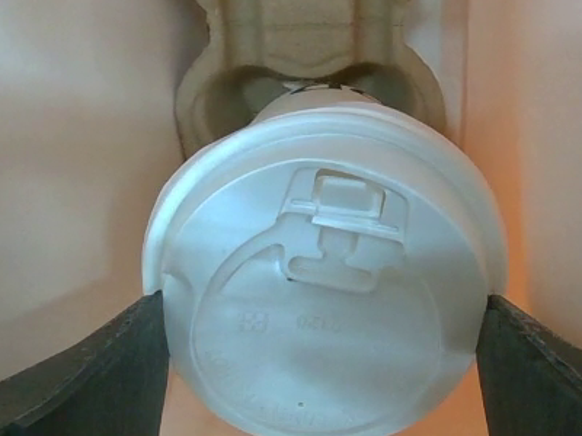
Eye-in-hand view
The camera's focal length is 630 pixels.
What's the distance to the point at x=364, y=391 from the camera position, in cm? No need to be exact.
15 centimeters
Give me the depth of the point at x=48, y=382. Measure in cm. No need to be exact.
9 centimeters
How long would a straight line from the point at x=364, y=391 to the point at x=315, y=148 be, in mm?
63 millimeters
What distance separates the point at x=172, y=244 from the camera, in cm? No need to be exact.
14 centimeters
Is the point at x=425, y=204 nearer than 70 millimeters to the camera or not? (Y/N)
N
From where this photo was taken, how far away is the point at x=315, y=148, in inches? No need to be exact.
5 inches
